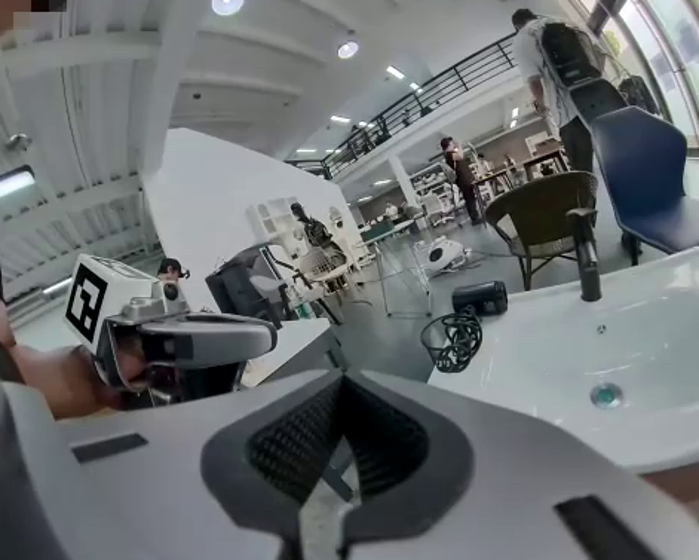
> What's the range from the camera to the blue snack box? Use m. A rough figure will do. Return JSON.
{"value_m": null}
> Give me the depth of the surface at <175, 158>. Use m. A rough figure will do. Return JSON.
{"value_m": 2.3}
> What depth would a depth sensor at the camera report for the surface at <376, 101>? Use m. A rough figure will do. Return JSON.
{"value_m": 5.7}
> Locate the hair dryer and estimate the distance from the camera (m). Return JSON.
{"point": [478, 297], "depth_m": 0.5}
